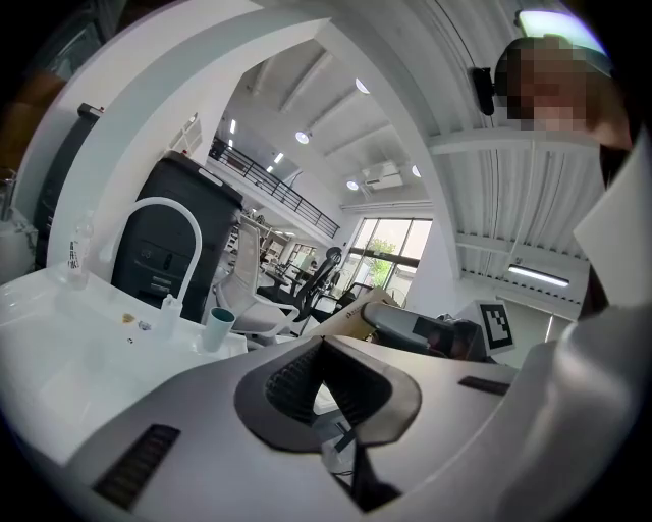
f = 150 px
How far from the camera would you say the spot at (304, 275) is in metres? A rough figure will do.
About 4.6 m
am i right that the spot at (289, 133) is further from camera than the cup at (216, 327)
Yep
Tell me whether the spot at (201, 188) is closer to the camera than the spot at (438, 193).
Yep
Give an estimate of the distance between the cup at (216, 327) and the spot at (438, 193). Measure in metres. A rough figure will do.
About 2.3 m
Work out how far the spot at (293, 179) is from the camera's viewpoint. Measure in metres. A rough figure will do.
About 5.8 m
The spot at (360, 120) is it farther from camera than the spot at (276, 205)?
Nope
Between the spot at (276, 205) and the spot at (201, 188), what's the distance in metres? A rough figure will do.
About 5.3 m
